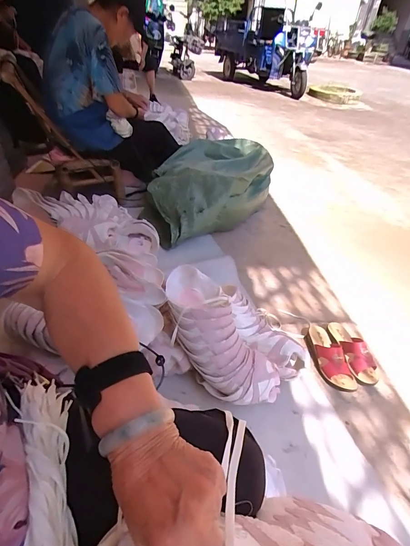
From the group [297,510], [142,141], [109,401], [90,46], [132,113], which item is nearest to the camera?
[109,401]

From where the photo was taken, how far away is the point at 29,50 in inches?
87.29

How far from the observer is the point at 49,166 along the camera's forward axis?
71.89 inches

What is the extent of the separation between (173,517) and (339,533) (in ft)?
0.68

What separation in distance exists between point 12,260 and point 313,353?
0.92m

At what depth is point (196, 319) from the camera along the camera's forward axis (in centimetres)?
75.6

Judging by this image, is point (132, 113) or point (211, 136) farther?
point (211, 136)

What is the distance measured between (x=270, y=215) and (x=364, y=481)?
1225 millimetres

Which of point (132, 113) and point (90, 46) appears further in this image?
point (132, 113)

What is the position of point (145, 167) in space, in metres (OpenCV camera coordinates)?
(-0.312, -0.553, 1.636)

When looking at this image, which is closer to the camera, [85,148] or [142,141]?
[85,148]

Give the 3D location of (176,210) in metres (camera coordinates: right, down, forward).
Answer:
(-0.120, -0.258, 1.295)

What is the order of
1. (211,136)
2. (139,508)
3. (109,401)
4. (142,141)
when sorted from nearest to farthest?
(139,508) < (109,401) < (142,141) < (211,136)

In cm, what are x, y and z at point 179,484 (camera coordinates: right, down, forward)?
(-1.9, 15.6, 22.9)

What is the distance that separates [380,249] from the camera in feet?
6.03

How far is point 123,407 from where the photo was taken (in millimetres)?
261

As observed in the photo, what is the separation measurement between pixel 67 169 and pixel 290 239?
3.573 feet

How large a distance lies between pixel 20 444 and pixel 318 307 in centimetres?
106.7

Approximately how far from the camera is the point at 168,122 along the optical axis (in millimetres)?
1560

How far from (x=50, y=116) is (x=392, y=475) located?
1644mm

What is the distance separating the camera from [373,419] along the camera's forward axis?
33.65 inches

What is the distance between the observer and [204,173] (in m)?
1.27

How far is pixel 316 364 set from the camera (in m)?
0.96
